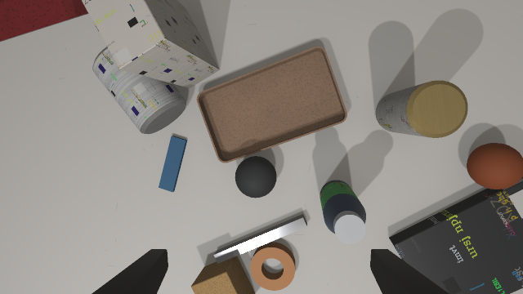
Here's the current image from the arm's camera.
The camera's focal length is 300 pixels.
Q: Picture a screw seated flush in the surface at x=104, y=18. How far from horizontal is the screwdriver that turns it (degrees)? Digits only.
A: 90
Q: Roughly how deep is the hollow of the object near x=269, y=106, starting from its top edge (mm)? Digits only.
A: 19
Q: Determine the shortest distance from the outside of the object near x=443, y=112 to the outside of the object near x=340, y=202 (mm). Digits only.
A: 89
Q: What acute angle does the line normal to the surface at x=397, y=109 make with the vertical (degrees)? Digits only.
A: 90
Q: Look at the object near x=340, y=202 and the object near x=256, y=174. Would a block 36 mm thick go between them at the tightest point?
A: Yes
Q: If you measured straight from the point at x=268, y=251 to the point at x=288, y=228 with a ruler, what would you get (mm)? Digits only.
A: 44
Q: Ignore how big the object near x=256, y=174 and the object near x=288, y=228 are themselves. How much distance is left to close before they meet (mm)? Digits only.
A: 53
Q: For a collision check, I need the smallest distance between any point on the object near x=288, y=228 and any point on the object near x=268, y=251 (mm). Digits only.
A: 4
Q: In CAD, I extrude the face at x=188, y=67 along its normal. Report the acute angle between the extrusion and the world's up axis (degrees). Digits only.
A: 90
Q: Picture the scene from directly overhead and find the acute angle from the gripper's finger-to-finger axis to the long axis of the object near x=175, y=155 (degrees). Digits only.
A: 73
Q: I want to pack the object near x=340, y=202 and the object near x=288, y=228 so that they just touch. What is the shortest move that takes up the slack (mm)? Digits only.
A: 31
